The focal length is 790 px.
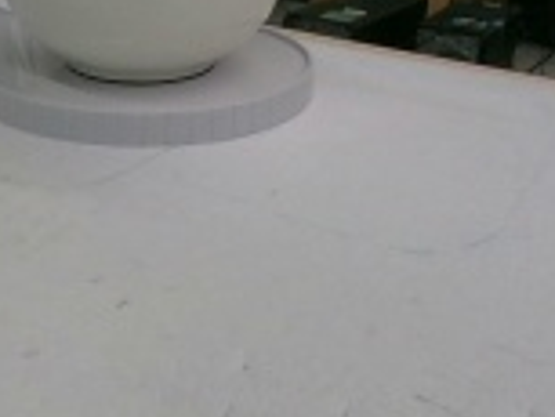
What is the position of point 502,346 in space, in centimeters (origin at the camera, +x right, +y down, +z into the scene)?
(5.9, 3.7, 22.5)

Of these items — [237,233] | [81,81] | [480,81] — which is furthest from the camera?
[480,81]

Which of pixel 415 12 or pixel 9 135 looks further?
pixel 415 12

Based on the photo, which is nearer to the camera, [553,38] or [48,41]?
[48,41]

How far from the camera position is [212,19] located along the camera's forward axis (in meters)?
0.33

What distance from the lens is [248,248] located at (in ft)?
0.85

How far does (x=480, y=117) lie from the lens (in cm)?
37.6

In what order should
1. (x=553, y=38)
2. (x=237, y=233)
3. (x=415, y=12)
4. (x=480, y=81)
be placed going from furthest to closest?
(x=553, y=38) → (x=415, y=12) → (x=480, y=81) → (x=237, y=233)

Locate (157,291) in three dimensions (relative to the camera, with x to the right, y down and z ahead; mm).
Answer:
(-36, 25, 233)

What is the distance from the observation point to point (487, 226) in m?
0.29

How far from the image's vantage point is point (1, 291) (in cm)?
22.5

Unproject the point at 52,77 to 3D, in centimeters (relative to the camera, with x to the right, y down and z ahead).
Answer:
(-10.5, -6.1, 35.7)

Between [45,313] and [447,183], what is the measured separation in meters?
0.17

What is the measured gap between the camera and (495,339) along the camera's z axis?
228mm

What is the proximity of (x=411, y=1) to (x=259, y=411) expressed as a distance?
5.973ft

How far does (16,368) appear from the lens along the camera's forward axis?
0.646 feet

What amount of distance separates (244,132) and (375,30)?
4.775ft

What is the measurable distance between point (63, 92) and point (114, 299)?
5.63 inches

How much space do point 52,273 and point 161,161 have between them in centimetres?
9.0

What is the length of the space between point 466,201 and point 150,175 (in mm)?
116

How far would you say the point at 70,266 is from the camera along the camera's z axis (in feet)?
0.79

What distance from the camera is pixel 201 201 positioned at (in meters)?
0.29

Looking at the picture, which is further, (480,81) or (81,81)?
(480,81)
